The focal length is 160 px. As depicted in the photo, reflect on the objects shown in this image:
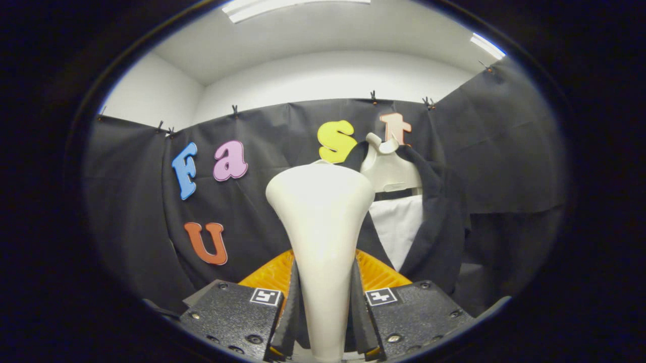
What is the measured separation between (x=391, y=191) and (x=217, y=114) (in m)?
1.060

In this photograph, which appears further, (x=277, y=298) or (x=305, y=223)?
(x=305, y=223)

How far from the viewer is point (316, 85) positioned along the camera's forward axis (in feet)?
2.635

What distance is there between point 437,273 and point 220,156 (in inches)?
39.29

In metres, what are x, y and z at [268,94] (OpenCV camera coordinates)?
(-0.353, -0.608, 0.777)

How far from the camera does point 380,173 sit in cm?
31.2

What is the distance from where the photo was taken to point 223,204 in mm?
689

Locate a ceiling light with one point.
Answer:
(262,7)

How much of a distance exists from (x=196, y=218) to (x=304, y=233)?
925mm

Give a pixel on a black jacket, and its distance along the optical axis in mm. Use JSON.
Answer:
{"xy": [439, 222], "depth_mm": 242}

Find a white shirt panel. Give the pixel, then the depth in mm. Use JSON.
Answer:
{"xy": [398, 227], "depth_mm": 269}

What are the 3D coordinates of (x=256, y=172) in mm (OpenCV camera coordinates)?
(-334, -63, 714)

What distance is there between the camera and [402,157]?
33.2cm

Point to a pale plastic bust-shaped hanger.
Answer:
(388, 169)

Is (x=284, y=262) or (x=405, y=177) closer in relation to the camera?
(x=284, y=262)

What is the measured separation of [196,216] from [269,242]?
470mm

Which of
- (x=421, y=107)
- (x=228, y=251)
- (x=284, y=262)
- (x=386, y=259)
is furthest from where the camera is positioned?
(x=421, y=107)

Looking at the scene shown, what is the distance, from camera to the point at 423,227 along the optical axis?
0.823 feet

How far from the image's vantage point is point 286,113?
757 millimetres

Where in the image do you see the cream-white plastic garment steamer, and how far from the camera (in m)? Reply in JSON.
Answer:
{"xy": [322, 227], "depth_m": 0.110}

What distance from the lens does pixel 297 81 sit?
800mm

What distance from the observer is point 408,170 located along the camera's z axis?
0.312m
